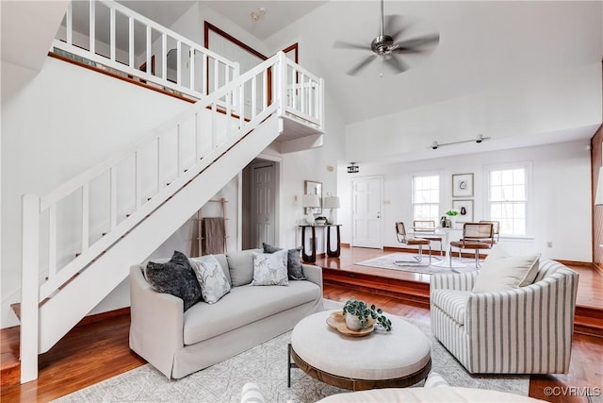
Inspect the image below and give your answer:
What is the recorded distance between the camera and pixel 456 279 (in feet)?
9.32

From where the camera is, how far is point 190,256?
4270mm

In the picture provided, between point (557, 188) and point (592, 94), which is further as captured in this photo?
point (557, 188)

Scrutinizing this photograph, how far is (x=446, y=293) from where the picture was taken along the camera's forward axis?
8.67 feet

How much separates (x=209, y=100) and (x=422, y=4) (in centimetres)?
395

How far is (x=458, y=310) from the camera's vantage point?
90.6 inches

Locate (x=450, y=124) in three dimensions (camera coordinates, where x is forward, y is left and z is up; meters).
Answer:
(5.91, -3.01, 1.56)

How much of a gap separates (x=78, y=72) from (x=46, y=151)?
878mm

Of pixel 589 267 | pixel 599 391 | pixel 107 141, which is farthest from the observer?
pixel 589 267

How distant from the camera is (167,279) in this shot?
7.45ft

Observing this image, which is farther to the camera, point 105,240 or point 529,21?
point 529,21

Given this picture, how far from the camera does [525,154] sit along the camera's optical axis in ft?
20.2

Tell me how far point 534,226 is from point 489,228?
1.80 m

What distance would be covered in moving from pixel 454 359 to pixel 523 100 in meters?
4.86

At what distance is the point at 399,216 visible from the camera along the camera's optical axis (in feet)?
25.3

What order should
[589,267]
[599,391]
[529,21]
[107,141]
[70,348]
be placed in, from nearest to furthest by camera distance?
[599,391] < [70,348] < [107,141] < [529,21] < [589,267]

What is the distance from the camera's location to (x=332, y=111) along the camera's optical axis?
7.02 m

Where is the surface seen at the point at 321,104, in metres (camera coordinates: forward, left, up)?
(4.93, -0.34, 1.63)

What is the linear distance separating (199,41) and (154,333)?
187 inches

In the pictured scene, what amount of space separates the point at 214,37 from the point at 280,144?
7.34ft

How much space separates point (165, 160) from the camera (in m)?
3.69

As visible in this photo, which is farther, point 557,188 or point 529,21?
point 557,188

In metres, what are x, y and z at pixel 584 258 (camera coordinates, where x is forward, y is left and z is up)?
(5.54, -5.34, -1.07)
